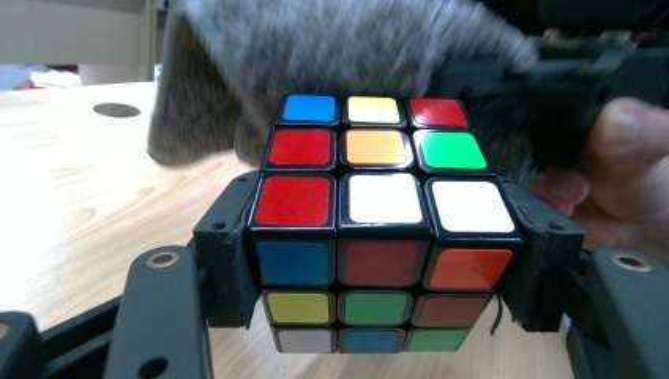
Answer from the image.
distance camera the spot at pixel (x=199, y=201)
29.7 cm
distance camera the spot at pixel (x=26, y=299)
18.1 cm
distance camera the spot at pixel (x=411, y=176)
8.6 cm
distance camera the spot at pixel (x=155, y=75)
174.7 cm
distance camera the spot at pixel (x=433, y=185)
8.5 cm
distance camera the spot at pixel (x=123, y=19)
150.3 cm
